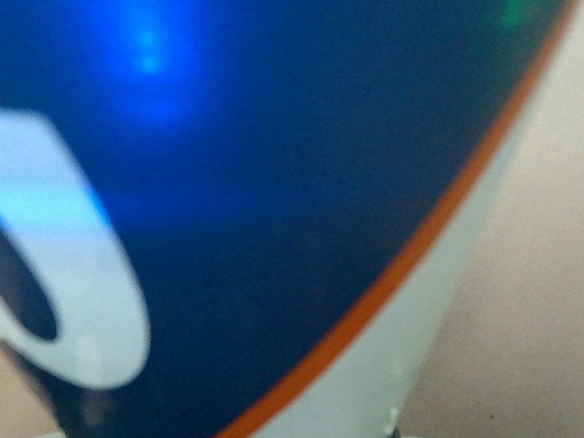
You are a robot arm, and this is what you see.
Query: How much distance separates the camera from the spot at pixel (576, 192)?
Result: about 31.3 cm
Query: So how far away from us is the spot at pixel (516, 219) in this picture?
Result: about 29.2 cm
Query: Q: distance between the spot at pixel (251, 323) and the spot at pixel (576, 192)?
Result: about 31.6 cm
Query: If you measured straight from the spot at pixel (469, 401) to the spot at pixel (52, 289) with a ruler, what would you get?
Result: about 19.7 cm
